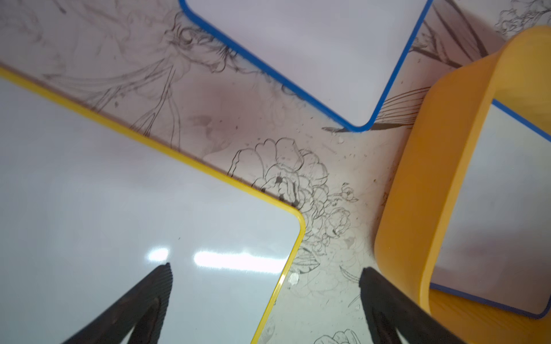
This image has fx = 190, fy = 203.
Would the yellow tray at x=446, y=117 remain out ahead of the end effector after it moves 50 mm forward? (Y/N)
=> Y.
I want to know how far the board at x=112, y=207 is from the camera. In millimeters, please. Tell me briefly.
=> Estimated at 161 mm.
Check which is nearer my gripper tips — the thin blue-rimmed white whiteboard at x=331, y=48 or the blue-edged whiteboard at x=492, y=268. Tell me briefly.
=> That would be the thin blue-rimmed white whiteboard.
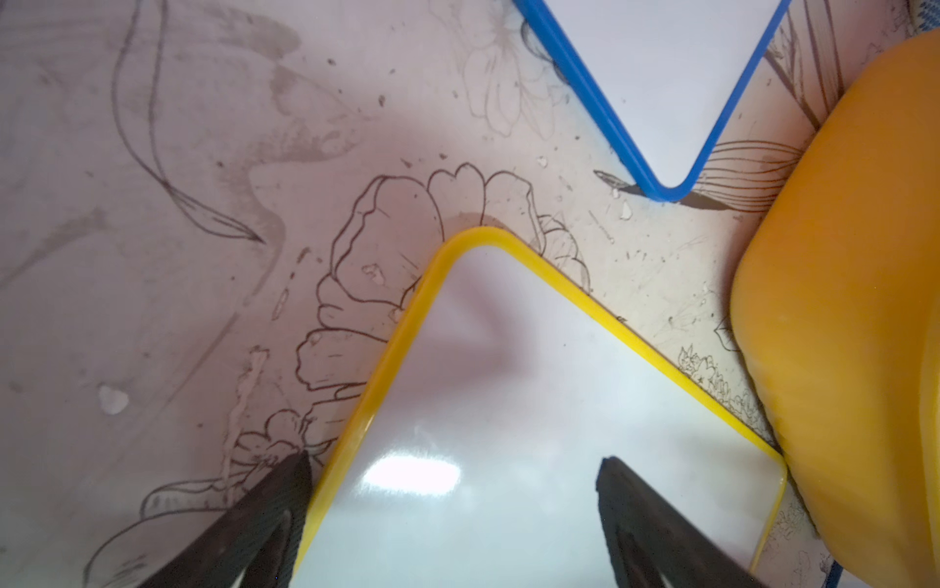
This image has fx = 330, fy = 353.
Would the shallow yellow-orange plastic storage box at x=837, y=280 remain out ahead of the end effector after it moves 30 mm forward? (Y/N)
=> Y.
I want to know how far the blue-edged whiteboard at x=657, y=62 is from the camera. In millimeters, please. Tell me briefly.
=> Estimated at 128 mm.
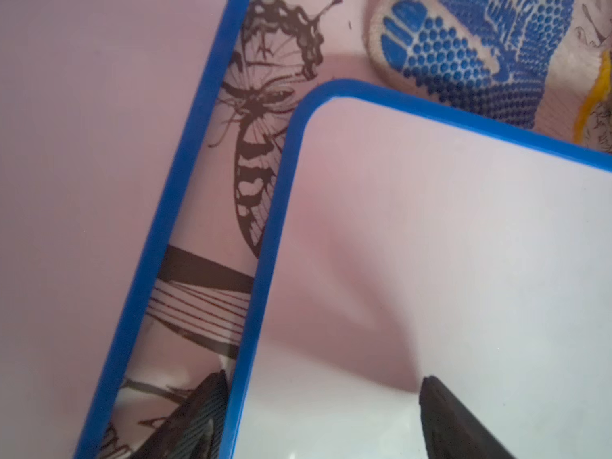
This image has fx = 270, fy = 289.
Would the blue-edged whiteboard at x=473, y=253 remain out ahead of the end effector after it moves 50 mm forward? (Y/N)
=> N.
